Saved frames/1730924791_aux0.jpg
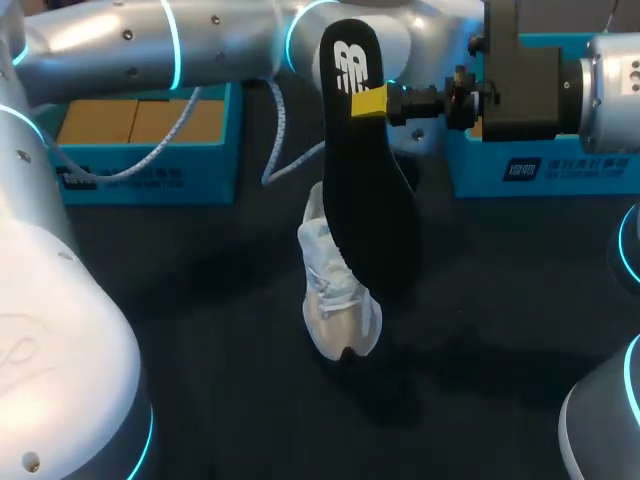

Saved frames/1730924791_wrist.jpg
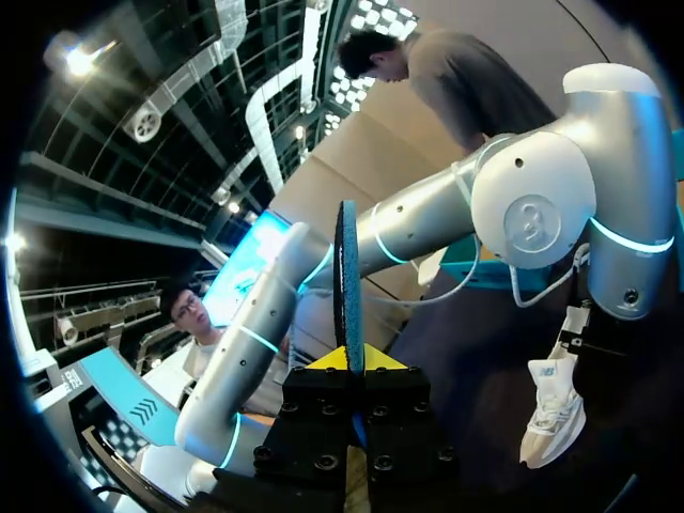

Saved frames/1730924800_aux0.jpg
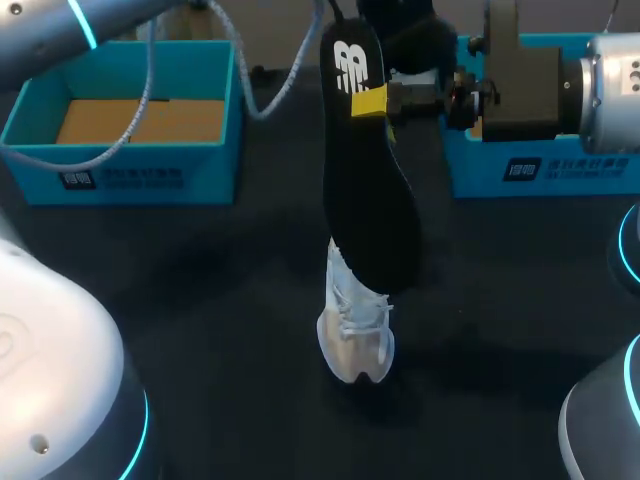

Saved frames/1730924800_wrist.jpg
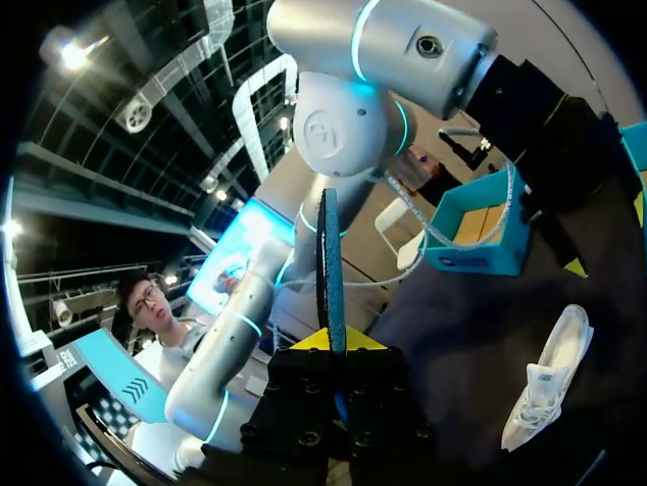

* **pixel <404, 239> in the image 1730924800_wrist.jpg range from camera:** 2.15 meters
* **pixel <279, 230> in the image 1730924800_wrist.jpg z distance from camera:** 1.84 meters
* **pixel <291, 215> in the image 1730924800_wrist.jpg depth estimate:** 2.04 meters
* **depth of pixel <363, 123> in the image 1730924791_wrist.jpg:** 2.03 meters
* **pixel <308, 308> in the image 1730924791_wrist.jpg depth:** 2.02 meters
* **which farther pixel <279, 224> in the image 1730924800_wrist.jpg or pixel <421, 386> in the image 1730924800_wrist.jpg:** pixel <279, 224> in the image 1730924800_wrist.jpg
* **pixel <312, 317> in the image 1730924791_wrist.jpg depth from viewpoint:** 2.04 meters
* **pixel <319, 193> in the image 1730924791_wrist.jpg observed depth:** 2.00 meters
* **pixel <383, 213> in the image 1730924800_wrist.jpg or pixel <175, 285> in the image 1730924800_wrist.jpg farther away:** pixel <175, 285> in the image 1730924800_wrist.jpg
